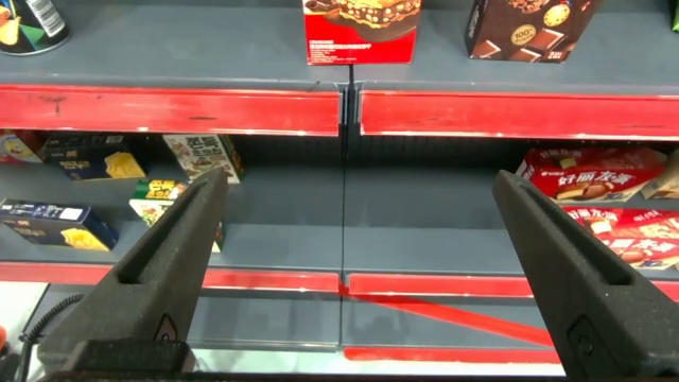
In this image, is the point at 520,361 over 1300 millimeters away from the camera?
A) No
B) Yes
A)

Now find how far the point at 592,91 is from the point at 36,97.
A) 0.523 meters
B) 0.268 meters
A)

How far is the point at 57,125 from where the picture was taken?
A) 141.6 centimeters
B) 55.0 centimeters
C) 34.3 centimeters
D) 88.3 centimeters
C)

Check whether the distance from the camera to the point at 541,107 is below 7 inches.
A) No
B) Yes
A)

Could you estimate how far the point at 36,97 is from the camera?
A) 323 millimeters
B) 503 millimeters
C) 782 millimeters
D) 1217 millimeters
A)

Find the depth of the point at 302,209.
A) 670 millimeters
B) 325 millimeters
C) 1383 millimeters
A)

